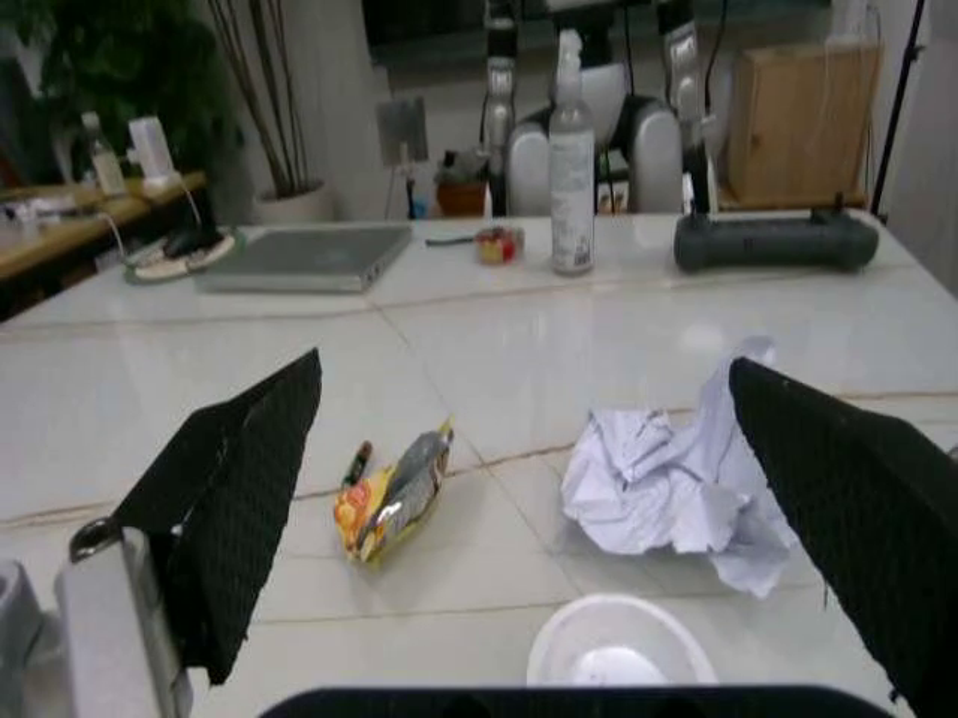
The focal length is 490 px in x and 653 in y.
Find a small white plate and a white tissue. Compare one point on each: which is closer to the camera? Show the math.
Small white plate: pixel (606, 639), depth ≈ 27.0 cm
White tissue: pixel (647, 485), depth ≈ 33.3 cm
Comparison: 27.0 < 33.3
Closer to the camera: small white plate
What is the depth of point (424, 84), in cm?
239.7
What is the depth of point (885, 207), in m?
1.70
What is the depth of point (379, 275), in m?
0.72
